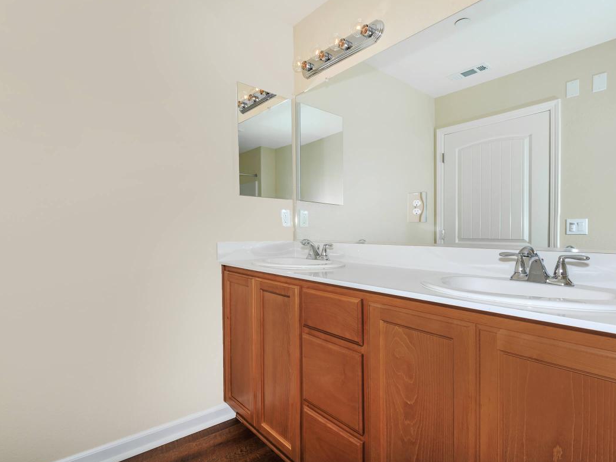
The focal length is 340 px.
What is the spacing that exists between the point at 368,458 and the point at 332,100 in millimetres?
1787

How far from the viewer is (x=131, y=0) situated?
1.60m

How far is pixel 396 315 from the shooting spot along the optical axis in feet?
3.37

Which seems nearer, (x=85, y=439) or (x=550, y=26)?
(x=550, y=26)

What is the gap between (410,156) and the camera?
158 cm

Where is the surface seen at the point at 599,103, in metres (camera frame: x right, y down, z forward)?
(0.90, -0.39, 1.09)

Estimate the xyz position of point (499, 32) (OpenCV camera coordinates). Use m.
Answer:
(0.72, -0.75, 1.32)

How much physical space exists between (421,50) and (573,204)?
92 centimetres

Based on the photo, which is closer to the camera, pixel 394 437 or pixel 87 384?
pixel 394 437

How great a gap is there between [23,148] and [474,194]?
5.91 ft

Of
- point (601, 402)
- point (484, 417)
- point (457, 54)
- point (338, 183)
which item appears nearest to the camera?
point (601, 402)

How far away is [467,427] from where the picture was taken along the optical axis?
864 mm

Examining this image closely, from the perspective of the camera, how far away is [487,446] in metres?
0.82

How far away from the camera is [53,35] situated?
1.41 meters

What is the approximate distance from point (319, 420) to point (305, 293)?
0.47 m

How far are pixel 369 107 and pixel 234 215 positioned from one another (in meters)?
0.95

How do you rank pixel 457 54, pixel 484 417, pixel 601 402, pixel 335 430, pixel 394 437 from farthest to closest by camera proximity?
pixel 457 54 > pixel 335 430 > pixel 394 437 > pixel 484 417 > pixel 601 402

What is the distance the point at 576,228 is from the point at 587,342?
0.61m

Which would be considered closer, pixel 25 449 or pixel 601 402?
pixel 601 402

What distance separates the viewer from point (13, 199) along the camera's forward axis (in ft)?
4.28

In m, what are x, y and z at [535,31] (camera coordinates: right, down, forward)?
(0.79, -0.69, 1.22)

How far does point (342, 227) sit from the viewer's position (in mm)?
2005

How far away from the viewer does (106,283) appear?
5.00 ft
